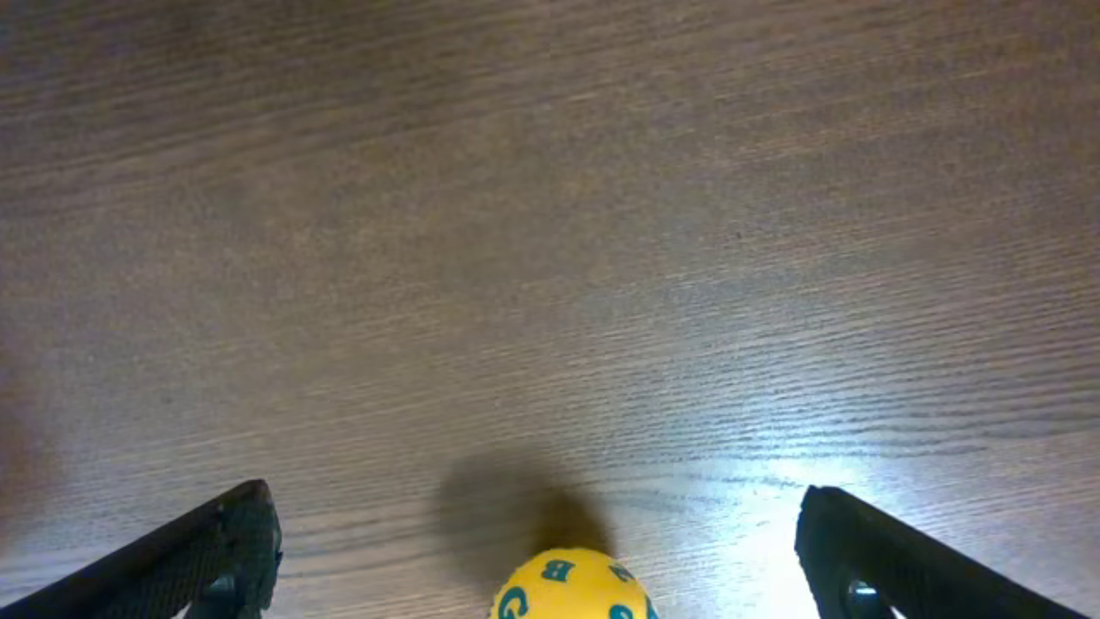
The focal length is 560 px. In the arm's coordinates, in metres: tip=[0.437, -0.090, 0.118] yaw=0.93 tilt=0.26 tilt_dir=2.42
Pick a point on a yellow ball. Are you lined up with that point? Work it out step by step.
Yellow ball: at (571, 585)
Spot straight below the gripper: (539, 342)
Offset right in the picture ≈ 0.011 m
Offset up in the picture ≈ -0.077 m
Picture right, in the arm's axes = (cos(yaw), sin(yaw)) = (cos(0.93), sin(0.93)) = (0.598, 0.802)
Picture up, in the arm's axes = (-sin(yaw), cos(yaw)) = (-0.802, 0.598)
Move = offset right × picture right + offset up × picture up = 0.011 × (0.598, 0.802) + (-0.077) × (-0.802, 0.598) = (0.068, -0.037) m
Goal = tip + move = (0.437, -0.090) + (0.068, -0.037) = (0.505, -0.127) m
Distance to move = √(0.068² + (-0.037)²) = 0.077 m
Lined up (within 0.02 m)? 0.077 ≥ 0.02, so no
